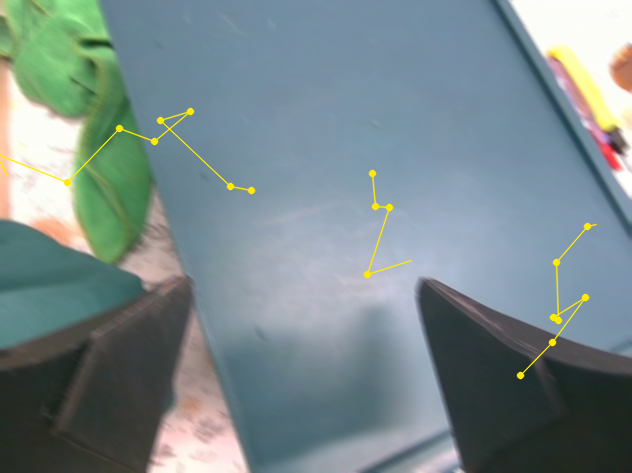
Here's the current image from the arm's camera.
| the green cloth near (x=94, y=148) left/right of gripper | Left |
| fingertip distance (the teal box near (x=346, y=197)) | 60 millimetres |
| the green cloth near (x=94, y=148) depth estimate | 323 millimetres |
